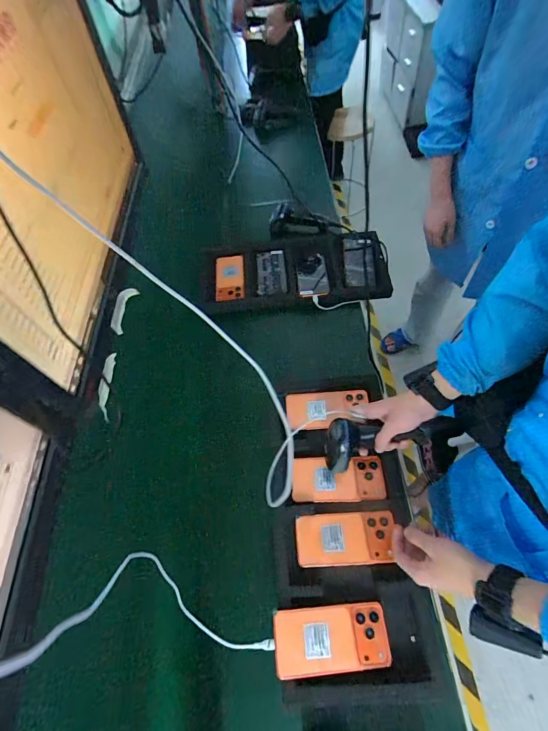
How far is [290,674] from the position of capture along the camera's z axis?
0.464m

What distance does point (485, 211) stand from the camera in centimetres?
78.4

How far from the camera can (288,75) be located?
1133 mm

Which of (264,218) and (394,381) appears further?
(394,381)

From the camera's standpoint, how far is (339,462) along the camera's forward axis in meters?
0.558

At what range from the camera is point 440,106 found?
69.1 cm

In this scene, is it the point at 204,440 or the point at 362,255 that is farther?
the point at 362,255

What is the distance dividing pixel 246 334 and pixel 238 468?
0.405m

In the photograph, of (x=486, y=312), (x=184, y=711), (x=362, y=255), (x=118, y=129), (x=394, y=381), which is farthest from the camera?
(x=394, y=381)

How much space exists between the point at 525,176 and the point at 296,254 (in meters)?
0.503

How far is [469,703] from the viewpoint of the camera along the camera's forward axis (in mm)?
992

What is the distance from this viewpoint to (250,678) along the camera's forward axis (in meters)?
0.597

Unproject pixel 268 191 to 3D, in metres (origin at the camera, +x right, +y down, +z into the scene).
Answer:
(-0.027, -0.823, 1.624)

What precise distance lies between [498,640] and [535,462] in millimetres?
208

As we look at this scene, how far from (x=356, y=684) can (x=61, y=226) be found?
642 mm

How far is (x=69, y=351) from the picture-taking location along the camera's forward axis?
26.6 cm

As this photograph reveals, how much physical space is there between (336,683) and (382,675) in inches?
2.58

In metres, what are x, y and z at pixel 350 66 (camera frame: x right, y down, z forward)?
(0.279, -1.087, 1.249)

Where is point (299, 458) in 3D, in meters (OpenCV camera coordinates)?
(0.047, 0.168, 0.621)

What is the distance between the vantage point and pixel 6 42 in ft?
0.745

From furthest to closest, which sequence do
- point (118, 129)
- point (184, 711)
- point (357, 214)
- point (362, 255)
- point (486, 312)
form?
point (357, 214) > point (362, 255) > point (184, 711) > point (486, 312) > point (118, 129)

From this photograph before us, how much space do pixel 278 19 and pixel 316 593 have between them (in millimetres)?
1438
